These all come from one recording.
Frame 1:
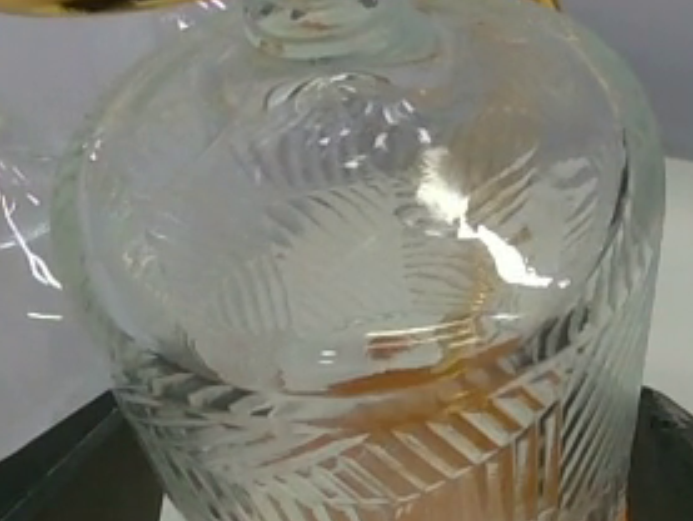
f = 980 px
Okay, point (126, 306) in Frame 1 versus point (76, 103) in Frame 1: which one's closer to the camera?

point (126, 306) in Frame 1

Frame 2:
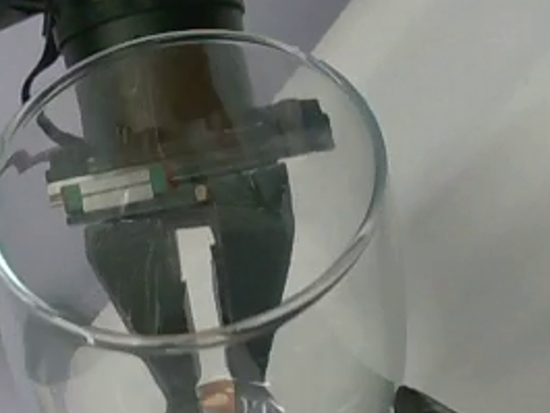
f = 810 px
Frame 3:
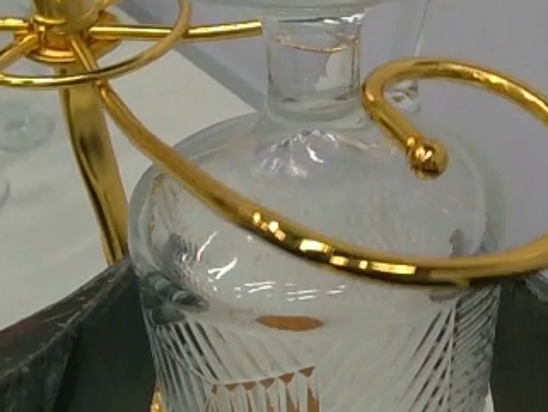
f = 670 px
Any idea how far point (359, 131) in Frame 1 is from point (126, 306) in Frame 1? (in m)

0.031 m

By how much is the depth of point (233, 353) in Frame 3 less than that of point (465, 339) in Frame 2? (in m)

0.242 m

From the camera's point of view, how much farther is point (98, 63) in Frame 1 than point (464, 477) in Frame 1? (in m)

0.383 m

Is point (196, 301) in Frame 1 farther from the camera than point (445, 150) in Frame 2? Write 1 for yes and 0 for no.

0

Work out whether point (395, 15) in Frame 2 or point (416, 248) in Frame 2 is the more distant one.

point (395, 15) in Frame 2

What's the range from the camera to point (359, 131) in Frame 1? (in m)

0.108 m

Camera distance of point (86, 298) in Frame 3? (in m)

0.116 m

